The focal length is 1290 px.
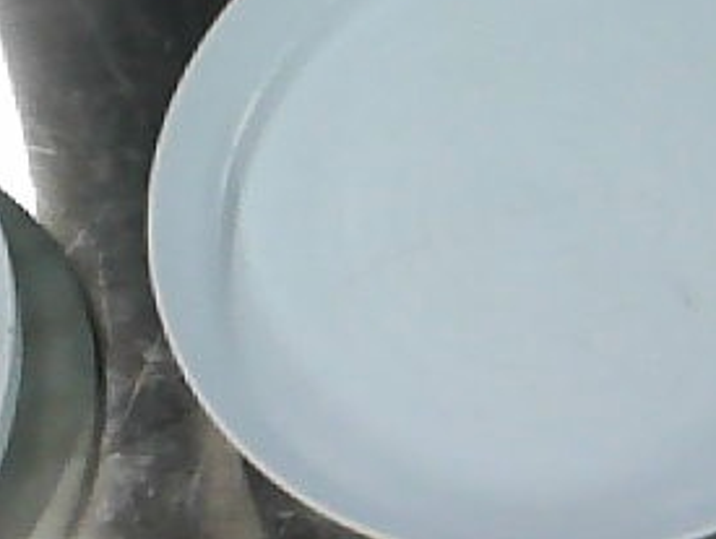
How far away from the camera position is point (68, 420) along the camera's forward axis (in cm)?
31.6

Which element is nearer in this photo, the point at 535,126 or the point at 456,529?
the point at 456,529

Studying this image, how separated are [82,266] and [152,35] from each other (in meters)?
0.071

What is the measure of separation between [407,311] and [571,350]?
0.040m

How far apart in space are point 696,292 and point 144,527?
0.447 ft

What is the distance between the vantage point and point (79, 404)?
317 mm

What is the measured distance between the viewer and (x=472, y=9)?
12.99 inches

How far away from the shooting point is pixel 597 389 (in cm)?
28.0

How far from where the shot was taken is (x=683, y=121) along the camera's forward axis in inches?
11.90

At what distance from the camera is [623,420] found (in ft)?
0.905

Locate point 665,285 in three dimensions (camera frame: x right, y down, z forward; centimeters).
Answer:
(6.9, 0.3, 28.6)

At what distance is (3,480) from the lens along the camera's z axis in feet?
1.028

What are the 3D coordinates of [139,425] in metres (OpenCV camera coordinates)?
(-0.052, 0.037, 0.310)

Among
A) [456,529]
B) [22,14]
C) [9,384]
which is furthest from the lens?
[22,14]

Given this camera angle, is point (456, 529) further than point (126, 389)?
No

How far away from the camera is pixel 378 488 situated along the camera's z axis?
0.909 ft

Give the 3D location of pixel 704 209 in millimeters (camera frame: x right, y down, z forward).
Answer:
(79, -14, 292)

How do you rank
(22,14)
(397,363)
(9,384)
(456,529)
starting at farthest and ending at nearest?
(22,14) → (9,384) → (397,363) → (456,529)

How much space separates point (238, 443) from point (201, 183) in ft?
0.242

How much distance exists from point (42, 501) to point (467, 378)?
0.105 metres

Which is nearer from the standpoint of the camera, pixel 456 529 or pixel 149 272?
pixel 456 529

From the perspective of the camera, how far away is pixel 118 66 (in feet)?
1.174

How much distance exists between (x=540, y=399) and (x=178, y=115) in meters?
0.113
